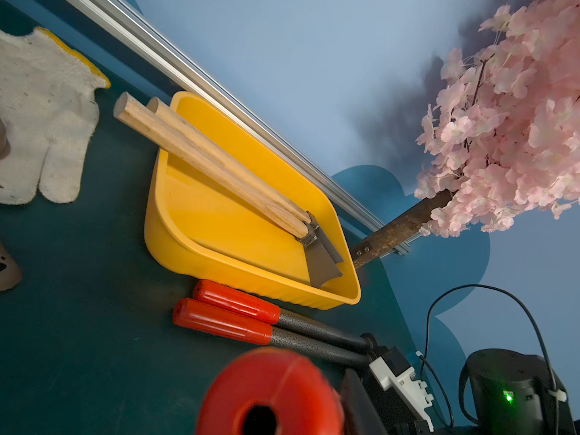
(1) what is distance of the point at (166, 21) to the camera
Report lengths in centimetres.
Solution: I'd estimate 34.9cm.
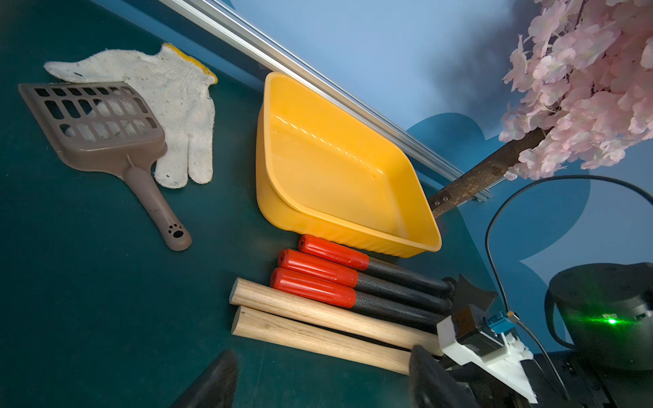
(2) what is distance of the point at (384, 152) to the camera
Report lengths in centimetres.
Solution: I'd estimate 49.9cm.
